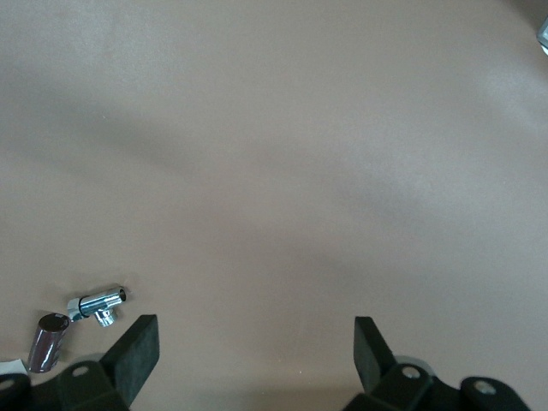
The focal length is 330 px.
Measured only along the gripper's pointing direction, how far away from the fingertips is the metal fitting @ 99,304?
19.3cm

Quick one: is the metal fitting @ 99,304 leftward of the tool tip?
Yes

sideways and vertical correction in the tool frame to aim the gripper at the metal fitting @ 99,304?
18.5cm to the left / 6.0cm down

